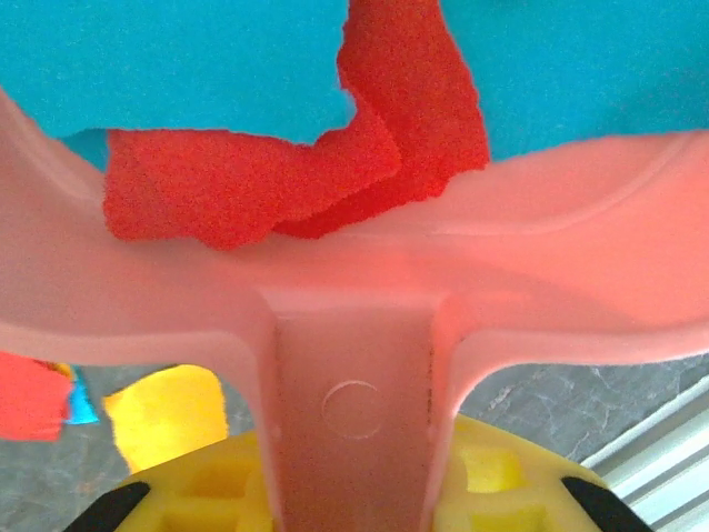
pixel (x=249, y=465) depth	0.071 metres.
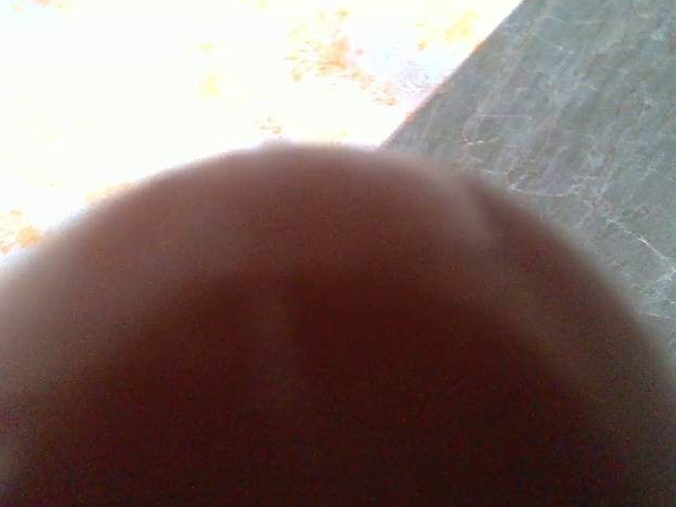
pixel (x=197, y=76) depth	0.295 metres.
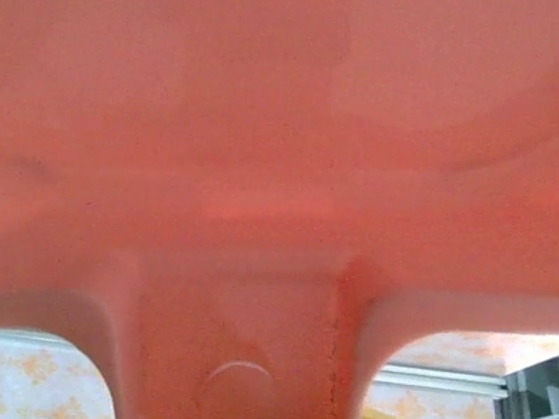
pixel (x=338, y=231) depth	0.070 metres.
